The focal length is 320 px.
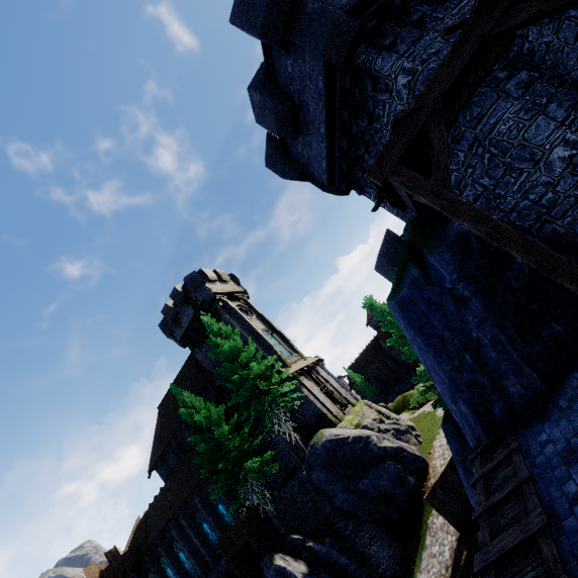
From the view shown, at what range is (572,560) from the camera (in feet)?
10.5

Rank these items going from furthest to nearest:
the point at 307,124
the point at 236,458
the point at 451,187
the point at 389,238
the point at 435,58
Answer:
the point at 236,458 > the point at 389,238 > the point at 307,124 > the point at 435,58 > the point at 451,187

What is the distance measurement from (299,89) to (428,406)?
3173cm

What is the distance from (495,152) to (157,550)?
42395mm

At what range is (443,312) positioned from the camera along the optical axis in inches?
282

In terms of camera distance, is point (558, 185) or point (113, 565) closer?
point (558, 185)

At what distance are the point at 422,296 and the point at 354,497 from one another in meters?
18.0

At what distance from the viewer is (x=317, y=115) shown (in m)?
10.1

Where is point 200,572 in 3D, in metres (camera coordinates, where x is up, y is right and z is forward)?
(-25.91, -8.09, 28.47)

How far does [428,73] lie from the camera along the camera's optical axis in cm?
742

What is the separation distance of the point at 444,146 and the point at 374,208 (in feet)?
7.66

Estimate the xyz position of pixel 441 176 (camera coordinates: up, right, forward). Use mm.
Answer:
(1968, 2667, 5827)

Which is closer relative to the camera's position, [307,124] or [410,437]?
[307,124]

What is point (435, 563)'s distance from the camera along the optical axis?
610 inches

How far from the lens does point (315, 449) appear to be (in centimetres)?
2093

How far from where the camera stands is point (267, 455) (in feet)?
77.0

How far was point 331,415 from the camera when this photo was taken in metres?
26.7

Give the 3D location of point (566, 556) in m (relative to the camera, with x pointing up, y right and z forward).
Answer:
(-2.75, 2.84, 3.30)

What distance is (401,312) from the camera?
8.33m

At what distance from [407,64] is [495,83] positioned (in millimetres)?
1908

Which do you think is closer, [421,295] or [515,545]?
[515,545]

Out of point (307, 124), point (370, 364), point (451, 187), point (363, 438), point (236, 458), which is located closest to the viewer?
point (451, 187)

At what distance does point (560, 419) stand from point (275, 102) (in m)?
10.6
